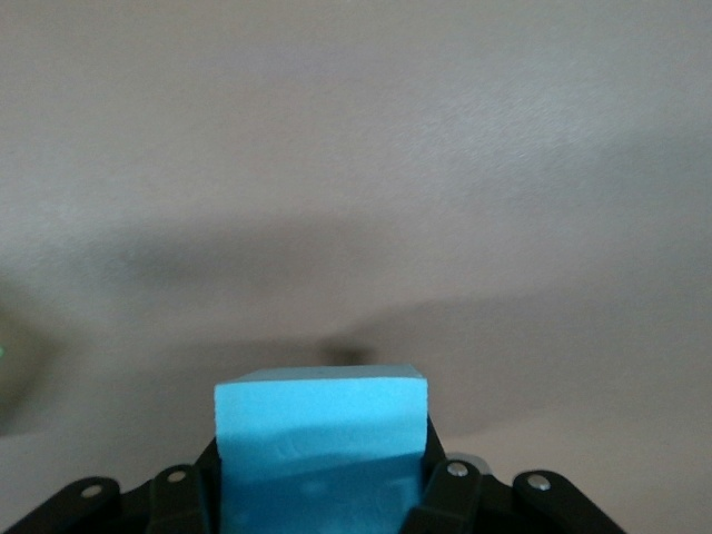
**Question:** How much distance separates the camera from the cube at (322, 441)?
**Answer:** 123 millimetres

**Question:** How much distance separates the camera from the spot at pixel (516, 278)?
**Answer:** 212 millimetres

**Question:** How much distance separates the camera from the spot at pixel (285, 513)?
**Answer:** 123 millimetres

